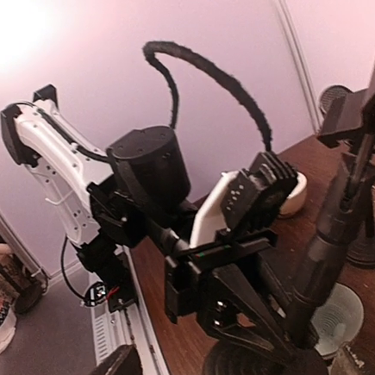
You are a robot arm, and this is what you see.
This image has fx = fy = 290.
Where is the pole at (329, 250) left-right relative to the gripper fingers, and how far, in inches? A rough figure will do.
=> Probably 2 in right.
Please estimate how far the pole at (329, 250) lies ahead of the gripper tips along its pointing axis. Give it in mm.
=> 56 mm from the fingertips.
